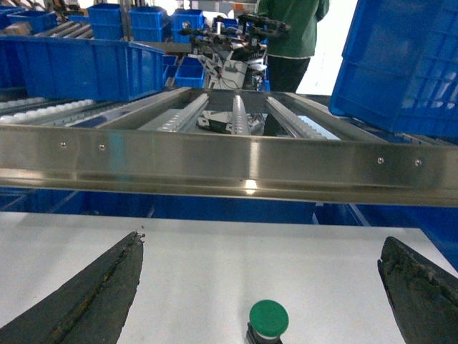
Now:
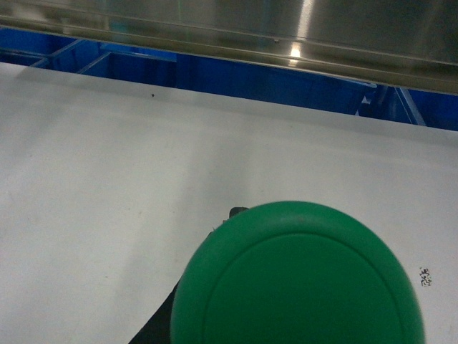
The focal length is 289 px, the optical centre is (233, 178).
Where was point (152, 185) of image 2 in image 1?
[150, 309]
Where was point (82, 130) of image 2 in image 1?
[82, 266]
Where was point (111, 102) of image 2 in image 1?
[107, 237]
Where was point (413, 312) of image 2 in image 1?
on the gripper
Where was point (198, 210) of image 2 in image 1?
[195, 327]
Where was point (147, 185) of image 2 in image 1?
[146, 311]
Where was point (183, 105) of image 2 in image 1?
[170, 233]
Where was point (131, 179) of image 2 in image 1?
[131, 306]
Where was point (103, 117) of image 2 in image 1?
[100, 251]
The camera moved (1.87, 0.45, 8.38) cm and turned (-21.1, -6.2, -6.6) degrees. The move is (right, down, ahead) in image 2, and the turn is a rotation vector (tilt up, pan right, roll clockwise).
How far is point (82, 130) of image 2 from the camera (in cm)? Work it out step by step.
Same point in image 1: (82, 266)
Lens distortion: small
Corrected for the turn = (82, 266) rotated by (21.1, 6.2, 6.6) degrees = (121, 141)
Disparity in x = 121 - 82 = 39 px
Pixels from centre = 121 - 233 = -112 px
Depth = (focal length · move right - pixels from centre · move ahead) / disparity = (289 · 1.87 - (-112) · 8.38) / 39 = (540.43 - (-938.56)) / 39 = 1478.99 / 39 = 37.9 cm
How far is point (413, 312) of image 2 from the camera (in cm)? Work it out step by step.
Same point in image 1: it moves with the camera, so can't triangulate
Estimated depth ≈ 6.5 cm
